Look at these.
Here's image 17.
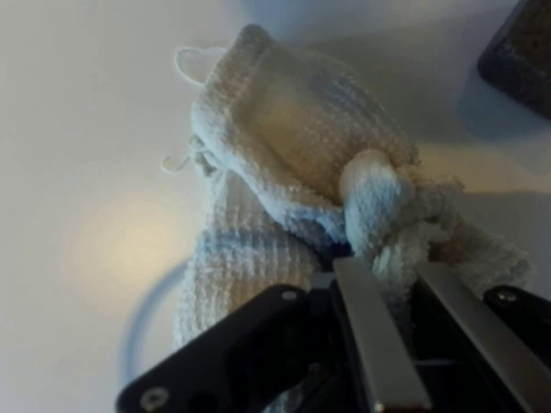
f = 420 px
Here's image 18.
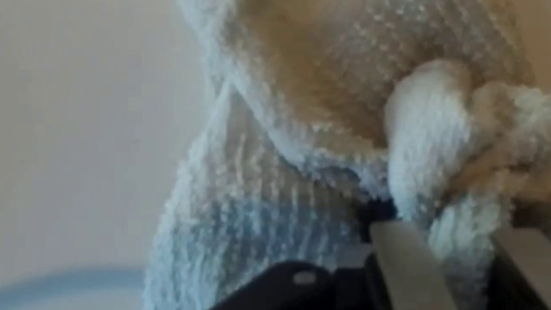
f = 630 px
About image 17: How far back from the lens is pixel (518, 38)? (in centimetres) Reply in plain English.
Pixel (518, 38) sits about 16.1 centimeters away.
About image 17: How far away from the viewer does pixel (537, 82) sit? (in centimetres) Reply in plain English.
Its depth is about 16.7 centimeters.
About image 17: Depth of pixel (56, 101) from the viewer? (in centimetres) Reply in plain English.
It's roughly 20.3 centimeters from the lens.
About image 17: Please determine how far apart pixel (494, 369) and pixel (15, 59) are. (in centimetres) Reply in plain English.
Best guess: 23.0 centimeters.
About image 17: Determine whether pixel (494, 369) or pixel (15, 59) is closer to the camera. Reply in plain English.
Pixel (494, 369) is nearer.
